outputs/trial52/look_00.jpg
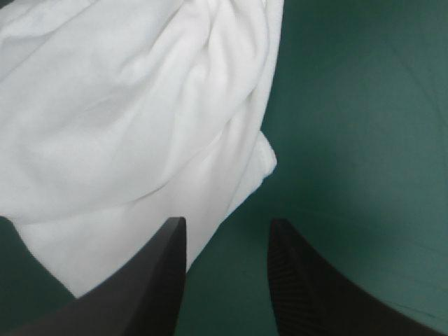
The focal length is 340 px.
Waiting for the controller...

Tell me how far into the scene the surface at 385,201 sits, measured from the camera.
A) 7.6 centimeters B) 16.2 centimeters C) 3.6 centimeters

B)

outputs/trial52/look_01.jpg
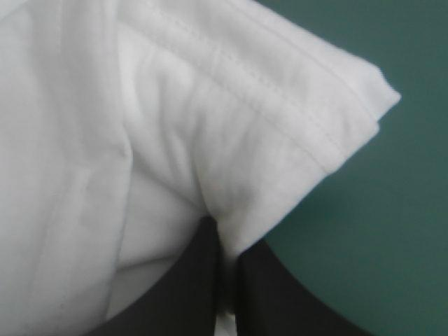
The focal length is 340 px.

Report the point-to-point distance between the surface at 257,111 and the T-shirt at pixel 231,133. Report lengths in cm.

1.2 centimeters

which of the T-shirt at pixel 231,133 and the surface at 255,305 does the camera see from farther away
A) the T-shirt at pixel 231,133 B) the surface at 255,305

A)

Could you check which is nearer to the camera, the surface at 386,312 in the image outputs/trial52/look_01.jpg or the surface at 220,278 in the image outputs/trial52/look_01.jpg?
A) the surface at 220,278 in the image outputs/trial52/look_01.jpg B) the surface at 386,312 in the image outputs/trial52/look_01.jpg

A)

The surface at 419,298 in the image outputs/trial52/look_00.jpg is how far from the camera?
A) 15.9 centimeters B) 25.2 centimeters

A)

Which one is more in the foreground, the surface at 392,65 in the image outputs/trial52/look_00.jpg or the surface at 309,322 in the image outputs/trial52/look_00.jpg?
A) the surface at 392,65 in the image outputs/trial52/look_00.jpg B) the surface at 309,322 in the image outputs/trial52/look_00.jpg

B)

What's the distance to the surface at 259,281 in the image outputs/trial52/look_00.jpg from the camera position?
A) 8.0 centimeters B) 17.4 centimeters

B)

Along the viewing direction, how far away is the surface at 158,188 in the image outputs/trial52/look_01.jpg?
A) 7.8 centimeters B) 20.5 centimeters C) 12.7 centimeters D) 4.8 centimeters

C)

